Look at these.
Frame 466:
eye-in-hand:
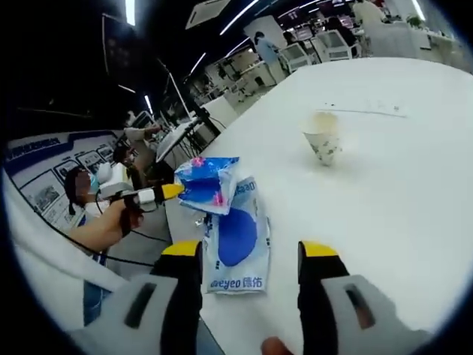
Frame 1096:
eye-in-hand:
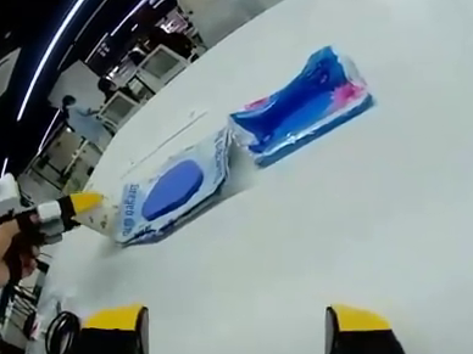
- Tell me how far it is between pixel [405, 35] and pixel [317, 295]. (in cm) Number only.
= 29.4
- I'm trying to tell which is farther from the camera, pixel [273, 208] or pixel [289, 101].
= pixel [289, 101]
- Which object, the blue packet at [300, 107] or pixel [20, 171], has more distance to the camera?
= pixel [20, 171]
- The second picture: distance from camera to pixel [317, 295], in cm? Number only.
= 13.3
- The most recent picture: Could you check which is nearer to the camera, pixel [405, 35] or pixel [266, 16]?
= pixel [405, 35]
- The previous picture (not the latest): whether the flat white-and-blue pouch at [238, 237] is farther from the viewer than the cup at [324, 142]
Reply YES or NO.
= YES
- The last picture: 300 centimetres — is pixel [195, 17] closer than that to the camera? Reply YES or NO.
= YES
